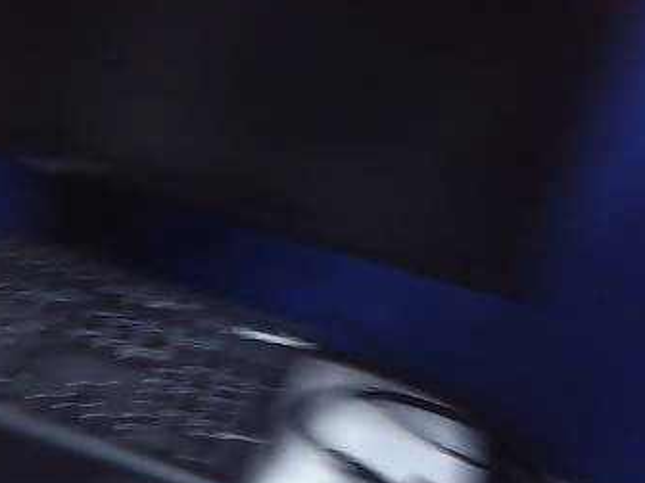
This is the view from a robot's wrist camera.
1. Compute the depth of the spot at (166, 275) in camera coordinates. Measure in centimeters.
70.9 centimetres.
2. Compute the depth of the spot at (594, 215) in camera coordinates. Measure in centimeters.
62.5 centimetres.
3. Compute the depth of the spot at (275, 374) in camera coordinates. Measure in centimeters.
55.5 centimetres.
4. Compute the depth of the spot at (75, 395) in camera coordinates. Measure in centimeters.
51.7 centimetres.
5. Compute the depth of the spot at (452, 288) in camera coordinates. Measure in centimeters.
66.7 centimetres.
